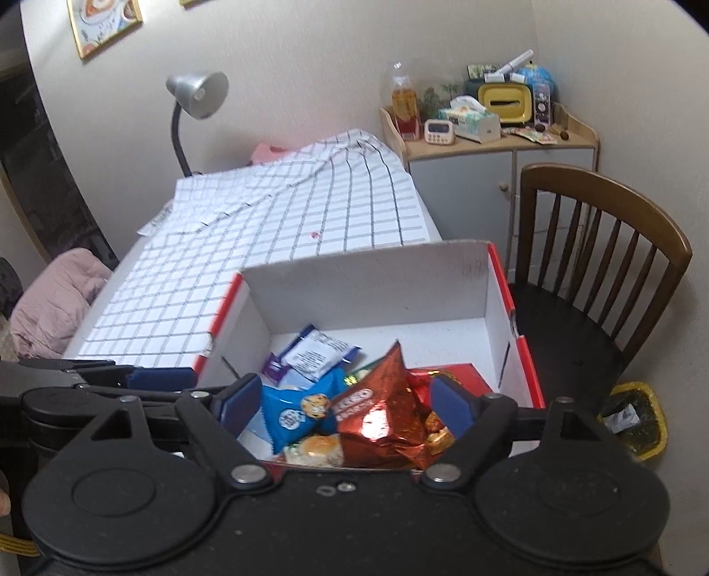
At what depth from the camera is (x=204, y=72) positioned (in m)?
0.636

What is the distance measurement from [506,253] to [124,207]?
1468mm

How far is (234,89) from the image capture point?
88.2 cm

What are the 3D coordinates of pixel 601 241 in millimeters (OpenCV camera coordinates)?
(640, -152, 643)

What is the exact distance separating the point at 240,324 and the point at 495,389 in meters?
0.283

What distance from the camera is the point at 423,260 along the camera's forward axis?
1.098 feet

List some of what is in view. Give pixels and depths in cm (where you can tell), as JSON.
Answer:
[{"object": "grey cabinet", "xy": [465, 186], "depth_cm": 79.3}, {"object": "desk lamp", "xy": [194, 102], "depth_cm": 65.6}, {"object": "purple candy", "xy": [274, 365], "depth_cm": 37.5}, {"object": "yellow bin", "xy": [638, 417]}, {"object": "copper Oreo bag", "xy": [380, 407], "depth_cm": 21.7}, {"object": "wooden chair", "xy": [611, 265], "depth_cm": 63.1}]

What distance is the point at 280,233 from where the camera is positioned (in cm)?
64.6

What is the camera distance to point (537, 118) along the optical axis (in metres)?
0.781

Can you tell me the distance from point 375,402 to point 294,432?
0.107 metres

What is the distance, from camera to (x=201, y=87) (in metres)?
0.632

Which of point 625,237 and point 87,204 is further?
point 87,204

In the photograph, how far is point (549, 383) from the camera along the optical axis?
594 millimetres

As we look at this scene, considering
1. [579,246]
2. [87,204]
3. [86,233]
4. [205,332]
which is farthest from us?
[86,233]

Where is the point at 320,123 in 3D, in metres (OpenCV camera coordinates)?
(-0.094, -0.596, 0.987)

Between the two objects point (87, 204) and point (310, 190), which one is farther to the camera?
point (87, 204)

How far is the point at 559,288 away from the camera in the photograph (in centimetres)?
75.6

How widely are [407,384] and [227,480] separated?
7.92 inches
